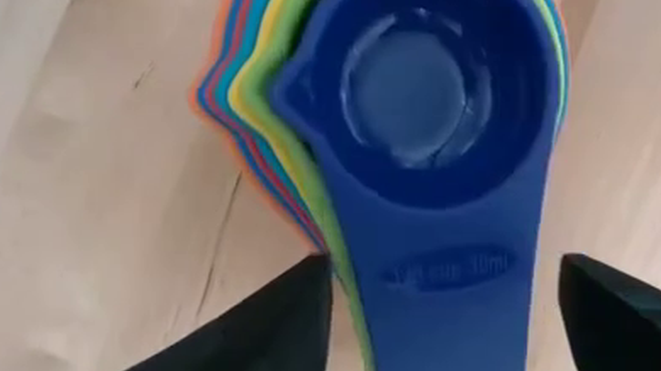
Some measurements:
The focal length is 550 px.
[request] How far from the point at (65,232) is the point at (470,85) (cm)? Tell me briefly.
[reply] Close to 12 cm.
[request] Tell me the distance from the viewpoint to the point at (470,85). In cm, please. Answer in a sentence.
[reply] The point at (470,85) sits about 12 cm away.
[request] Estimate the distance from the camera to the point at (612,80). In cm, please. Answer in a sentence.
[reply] Its depth is about 19 cm.
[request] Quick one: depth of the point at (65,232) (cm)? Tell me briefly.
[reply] About 17 cm.
